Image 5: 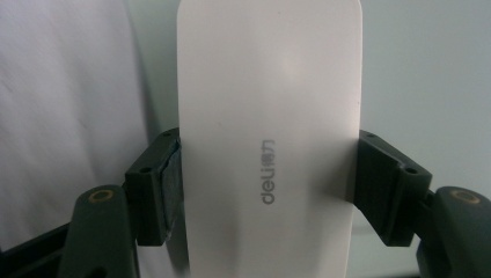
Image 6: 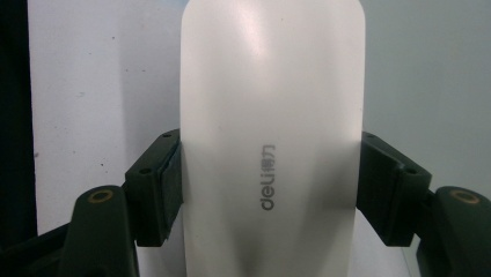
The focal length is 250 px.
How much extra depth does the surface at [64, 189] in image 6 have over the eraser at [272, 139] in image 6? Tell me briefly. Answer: By about 32 mm.
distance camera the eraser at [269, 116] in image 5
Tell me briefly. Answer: Roughly 86 mm from the viewpoint.
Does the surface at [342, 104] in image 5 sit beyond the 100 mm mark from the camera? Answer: Nope.
